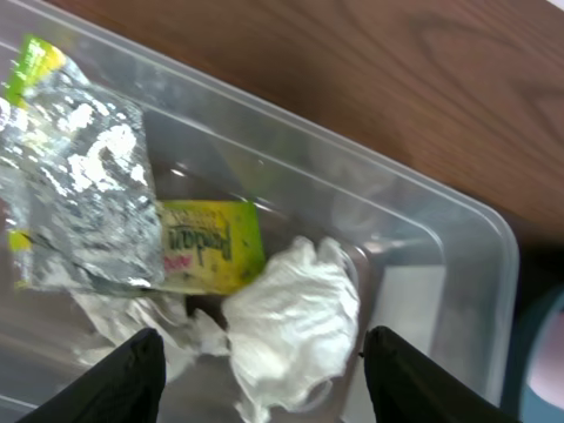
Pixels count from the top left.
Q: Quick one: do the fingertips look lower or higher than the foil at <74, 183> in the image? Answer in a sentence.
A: The fingertips are lower in the image.
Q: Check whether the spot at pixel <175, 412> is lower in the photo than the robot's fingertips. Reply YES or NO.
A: YES.
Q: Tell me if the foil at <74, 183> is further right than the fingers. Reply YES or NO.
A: NO
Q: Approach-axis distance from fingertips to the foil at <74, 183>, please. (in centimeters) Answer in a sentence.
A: Along the tool axis, the foil at <74, 183> sits beyond the tool tip by 7.2 centimeters.
